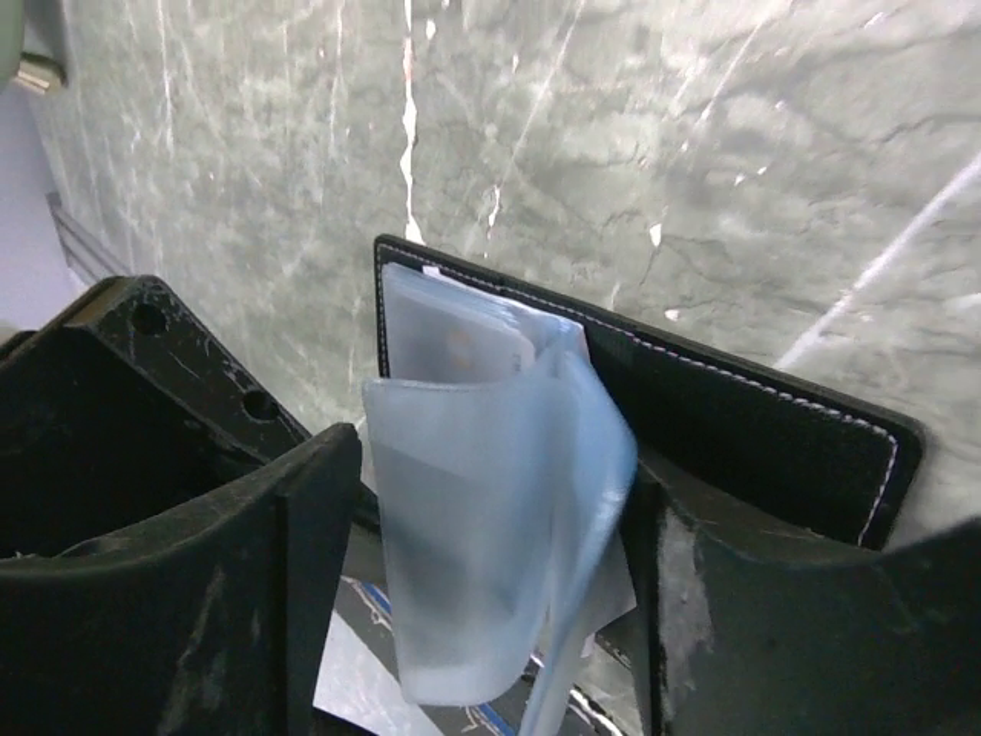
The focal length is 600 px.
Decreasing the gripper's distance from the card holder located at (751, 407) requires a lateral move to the right.
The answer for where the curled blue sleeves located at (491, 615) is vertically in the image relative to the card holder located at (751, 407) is down.
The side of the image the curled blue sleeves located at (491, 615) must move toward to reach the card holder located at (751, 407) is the right.
